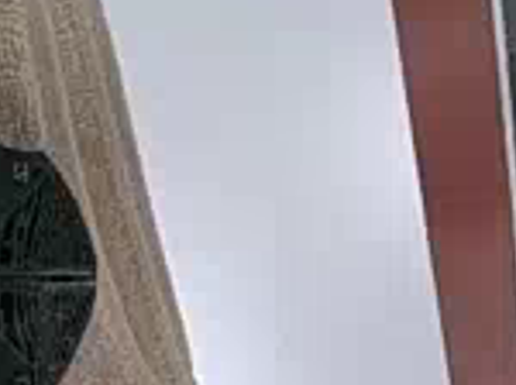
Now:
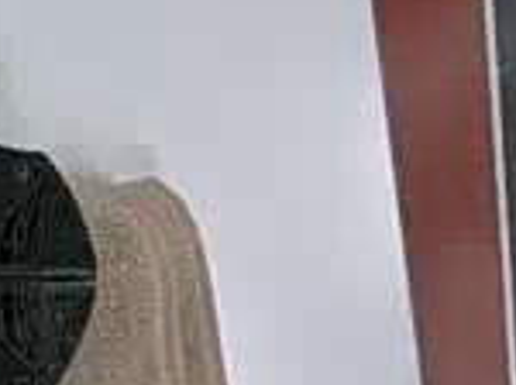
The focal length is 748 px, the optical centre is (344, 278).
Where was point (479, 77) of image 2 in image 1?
[488, 59]
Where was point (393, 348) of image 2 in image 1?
[417, 320]
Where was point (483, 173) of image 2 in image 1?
[494, 157]
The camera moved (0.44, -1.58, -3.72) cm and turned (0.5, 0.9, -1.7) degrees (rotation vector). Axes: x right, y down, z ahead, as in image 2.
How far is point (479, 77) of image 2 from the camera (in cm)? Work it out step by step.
Same point in image 1: (488, 59)
Lens distortion: small
With the camera's turn undone = (488, 59) rotated by (-0.5, -0.9, 1.7) degrees = (482, 71)
Disparity in y = 71 - 77 = -6 px, too small to triangulate
Estimated depth ≈ 280.8 cm
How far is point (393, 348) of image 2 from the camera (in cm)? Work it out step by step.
Same point in image 1: (417, 320)
Lens distortion: small
With the camera's turn undone = (417, 320) rotated by (-0.5, -0.9, 1.7) degrees = (404, 328)
Disparity in y = 328 - 348 = -20 px
Pixels from centre = 328 - 278 = 50 px
Depth = (focal length · move down - pixels from centre · move ahead) / disparity = (748 · (-1.58) - 50 · (-3.72)) / (-20) = (-1181.84 - (-186)) / (-20) = -995.84 / (-20) = 49.8 cm
